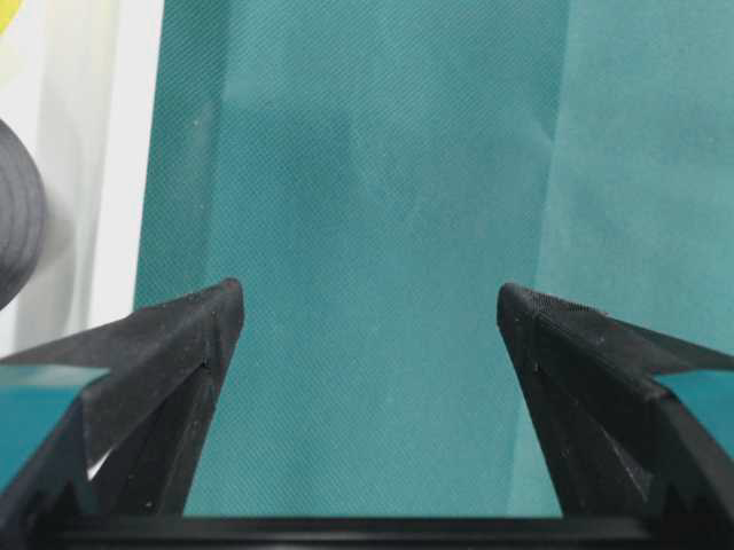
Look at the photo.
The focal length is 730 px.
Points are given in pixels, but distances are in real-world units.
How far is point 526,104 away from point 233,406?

About 13.7 cm apart.

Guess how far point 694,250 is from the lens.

Maybe 24.8 cm.

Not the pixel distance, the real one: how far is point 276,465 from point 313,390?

Around 2.7 cm.

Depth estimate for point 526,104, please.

Approximately 24.1 cm.

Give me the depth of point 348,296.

That's 23.5 cm.

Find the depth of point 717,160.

I'd estimate 24.9 cm.

